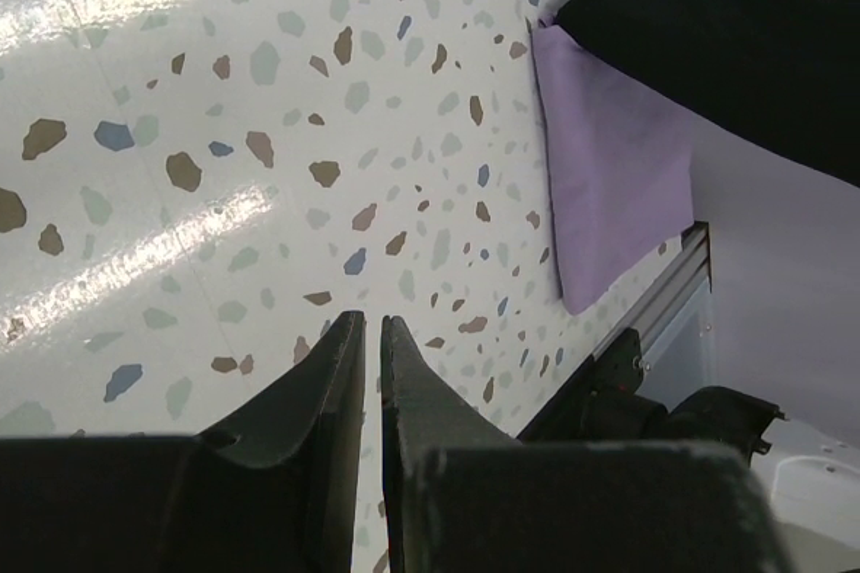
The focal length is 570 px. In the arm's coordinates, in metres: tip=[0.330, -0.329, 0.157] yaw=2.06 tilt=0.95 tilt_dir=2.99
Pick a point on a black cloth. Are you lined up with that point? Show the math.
Black cloth: pixel (735, 26)
Where the gripper would land if lowered straight down: (172, 248)
Gap right in the image: about 0.357 m
Gap up in the image: about 0.134 m
Image right, in the arm's axes = (cos(yaw), sin(yaw)) = (cos(2.06), sin(2.06)) = (-0.470, 0.883)
Image up, in the arm's axes = (-sin(yaw), cos(yaw)) = (-0.883, -0.470)
Move = gap right * image right + gap up * image up = 0.357 * (-0.470, 0.883) + 0.134 * (-0.883, -0.470) = (-0.286, 0.252) m
Goal = tip + move = (0.330, -0.329) + (-0.286, 0.252) = (0.044, -0.077) m
Distance to move = sqrt((-0.286)^2 + 0.252^2) = 0.381 m
Lined up (within 0.02 m)? 0.381 >= 0.02, so no
